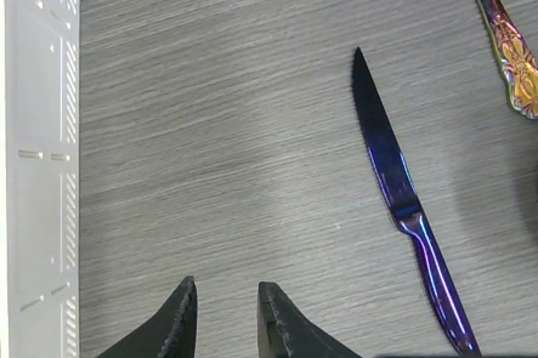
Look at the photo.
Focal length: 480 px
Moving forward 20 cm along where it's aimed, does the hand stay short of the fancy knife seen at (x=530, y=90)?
no
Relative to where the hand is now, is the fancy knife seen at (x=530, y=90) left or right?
right
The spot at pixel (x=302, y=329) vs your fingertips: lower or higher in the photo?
lower
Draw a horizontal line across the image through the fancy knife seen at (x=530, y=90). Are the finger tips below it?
yes
